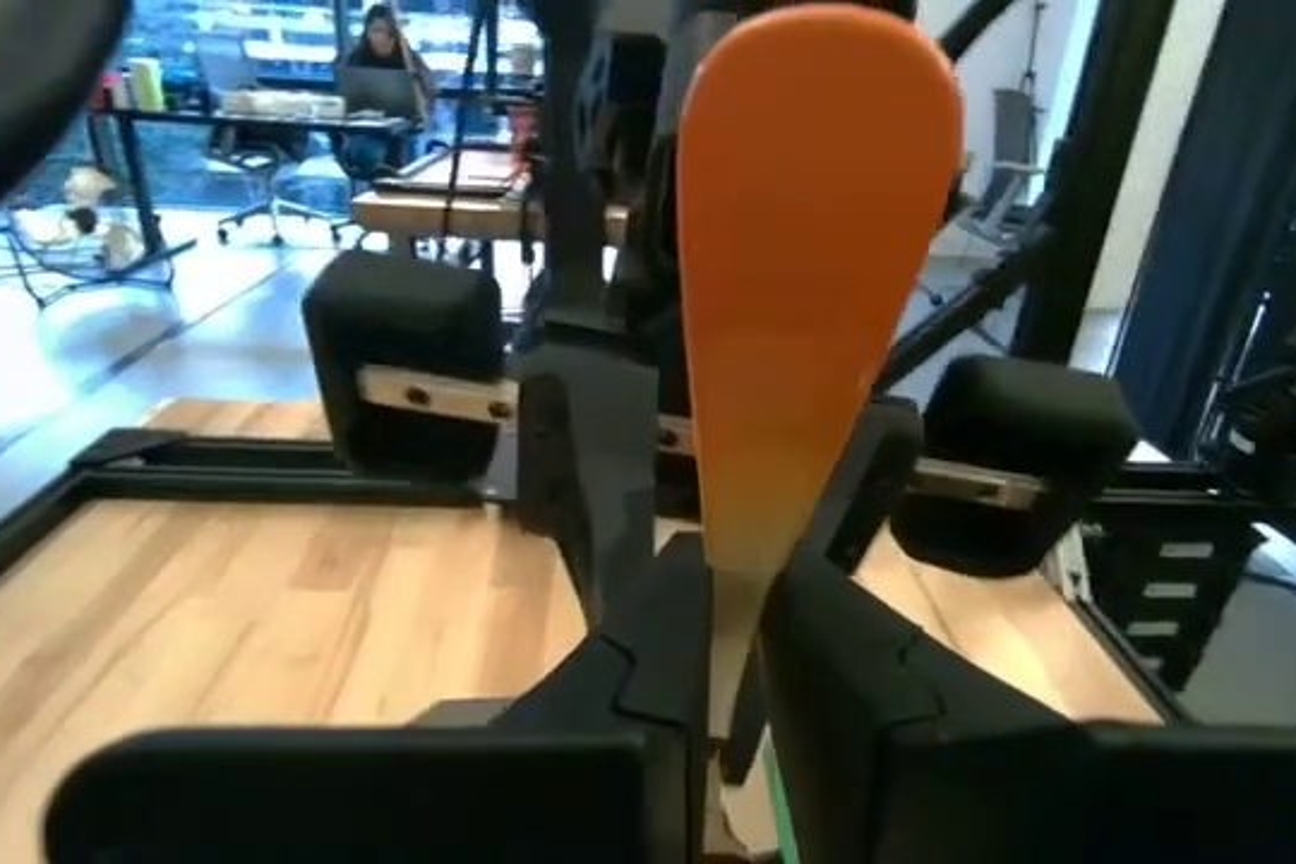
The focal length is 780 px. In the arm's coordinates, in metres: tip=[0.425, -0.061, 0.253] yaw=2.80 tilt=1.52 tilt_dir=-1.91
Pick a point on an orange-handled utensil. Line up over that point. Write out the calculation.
Orange-handled utensil: pixel (817, 265)
Spot straight below the gripper: below the image
Error right in the image ≈ 0.004 m
Error up in the image ≈ -0.022 m (as if seen from straight overhead; perspective puts the point's pixel above the landing spot)
Image right, in the arm's axes = (cos(yaw), sin(yaw)) = (cos(2.80), sin(2.80)) = (-0.942, 0.335)
Image up, in the arm's axes = (-sin(yaw), cos(yaw)) = (-0.335, -0.942)
Move = error right × image right + error up × image up = 0.004 × (-0.942, 0.335) + (-0.022) × (-0.335, -0.942) = (0.004, 0.022) m
Goal = tip + move = (0.425, -0.061) + (0.004, 0.022) = (0.429, -0.039) m
Distance to move = √(0.004² + 0.022²) = 0.022 m
Lined up before moving (within 0.02 m)? 0.022 ≥ 0.02, so no
